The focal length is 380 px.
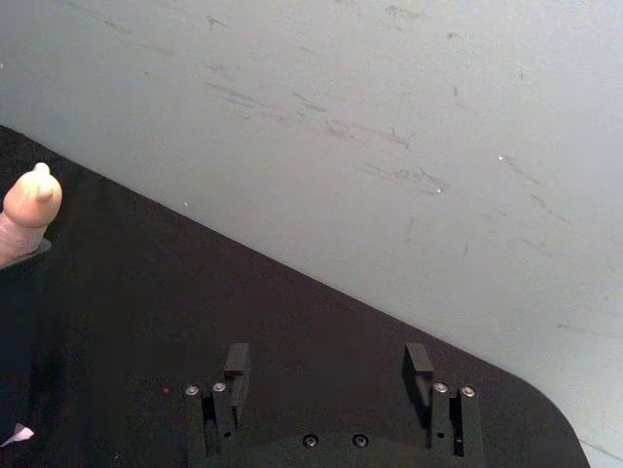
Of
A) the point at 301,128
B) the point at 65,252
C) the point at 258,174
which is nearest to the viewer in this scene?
the point at 65,252

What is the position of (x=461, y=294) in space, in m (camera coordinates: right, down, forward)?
(0.164, 0.065, 0.410)

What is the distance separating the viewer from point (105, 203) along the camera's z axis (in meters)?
0.423

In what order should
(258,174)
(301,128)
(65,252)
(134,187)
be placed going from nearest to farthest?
(65,252) < (301,128) < (258,174) < (134,187)

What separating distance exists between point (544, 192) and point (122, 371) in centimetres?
38.3

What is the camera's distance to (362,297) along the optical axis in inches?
17.46

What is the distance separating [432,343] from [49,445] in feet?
1.127

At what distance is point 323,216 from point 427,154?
126mm

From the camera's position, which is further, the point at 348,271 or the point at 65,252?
the point at 348,271

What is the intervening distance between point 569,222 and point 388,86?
213 mm

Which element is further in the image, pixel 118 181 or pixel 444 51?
pixel 118 181

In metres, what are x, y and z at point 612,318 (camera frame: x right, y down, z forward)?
(0.302, 0.084, 0.378)

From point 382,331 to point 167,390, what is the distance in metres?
0.224

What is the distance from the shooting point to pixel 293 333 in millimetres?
351

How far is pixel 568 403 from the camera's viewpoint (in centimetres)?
42.2

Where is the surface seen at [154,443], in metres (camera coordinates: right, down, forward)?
(-0.094, 0.126, 0.230)

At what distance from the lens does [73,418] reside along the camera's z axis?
0.737ft

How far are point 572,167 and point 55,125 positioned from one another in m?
0.578

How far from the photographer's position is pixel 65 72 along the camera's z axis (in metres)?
0.450

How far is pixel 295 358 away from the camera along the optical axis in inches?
12.88

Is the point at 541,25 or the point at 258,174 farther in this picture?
the point at 258,174

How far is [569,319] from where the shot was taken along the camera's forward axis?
0.389 meters

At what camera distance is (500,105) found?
33.9 cm
